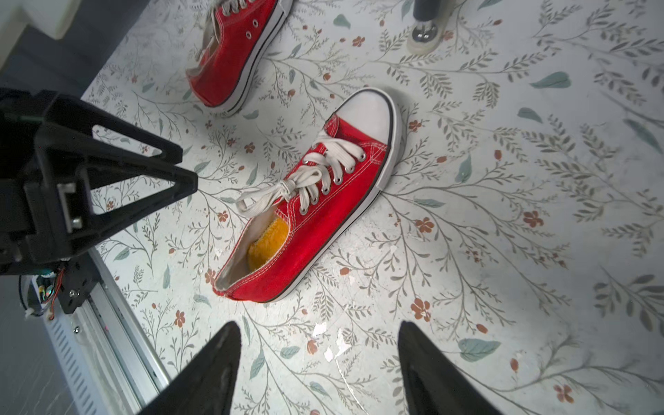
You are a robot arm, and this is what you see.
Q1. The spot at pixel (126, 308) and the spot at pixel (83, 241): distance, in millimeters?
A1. roughly 267 millimeters

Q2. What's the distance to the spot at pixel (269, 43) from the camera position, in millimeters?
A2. Its depth is about 366 millimeters.

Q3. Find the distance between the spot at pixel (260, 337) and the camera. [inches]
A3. Roughly 10.3 inches from the viewpoint.

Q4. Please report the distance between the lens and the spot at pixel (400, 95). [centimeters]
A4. Close to 27.9 centimeters.

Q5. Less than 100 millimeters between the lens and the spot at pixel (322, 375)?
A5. No.

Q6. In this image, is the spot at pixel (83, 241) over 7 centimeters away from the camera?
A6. Yes.

